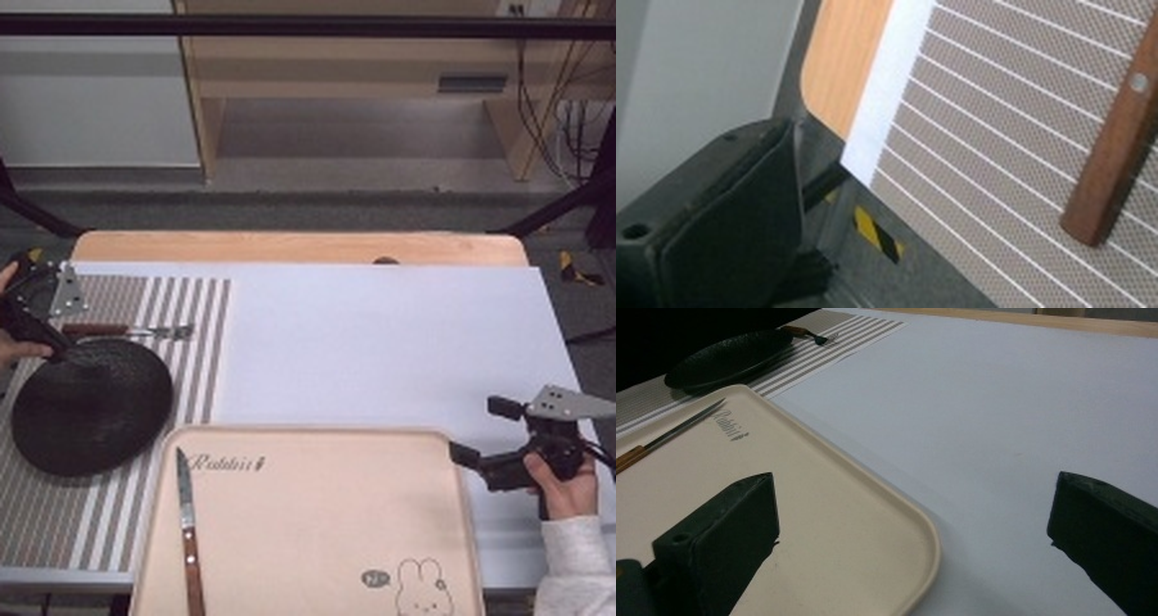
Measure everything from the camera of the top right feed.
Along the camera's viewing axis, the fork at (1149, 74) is 16 cm out.
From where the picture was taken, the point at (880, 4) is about 32 cm away.
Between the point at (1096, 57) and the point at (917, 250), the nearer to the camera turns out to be the point at (1096, 57).
